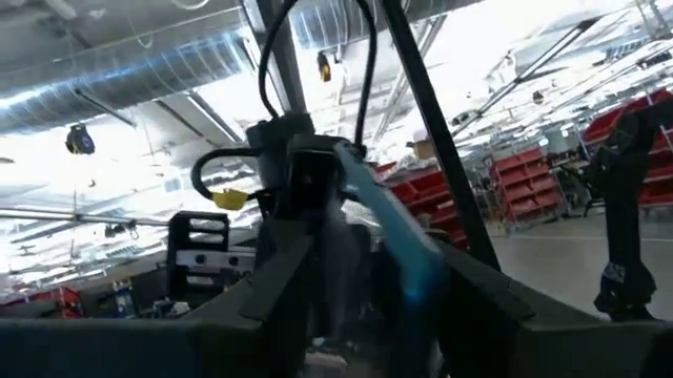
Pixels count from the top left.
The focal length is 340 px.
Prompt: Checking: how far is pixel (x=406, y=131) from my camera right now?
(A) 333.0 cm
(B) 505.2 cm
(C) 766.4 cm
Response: (B)

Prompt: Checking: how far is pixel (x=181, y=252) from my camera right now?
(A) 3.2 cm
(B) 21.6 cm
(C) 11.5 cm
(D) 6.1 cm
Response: (B)

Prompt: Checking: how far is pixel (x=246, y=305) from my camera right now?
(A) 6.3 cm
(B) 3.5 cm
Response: (A)

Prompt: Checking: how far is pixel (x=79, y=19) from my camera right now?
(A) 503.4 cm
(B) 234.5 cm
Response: (B)

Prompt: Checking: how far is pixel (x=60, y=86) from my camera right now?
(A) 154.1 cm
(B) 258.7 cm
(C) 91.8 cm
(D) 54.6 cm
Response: (B)

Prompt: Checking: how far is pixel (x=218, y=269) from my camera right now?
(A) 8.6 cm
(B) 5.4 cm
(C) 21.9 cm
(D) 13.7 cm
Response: (C)

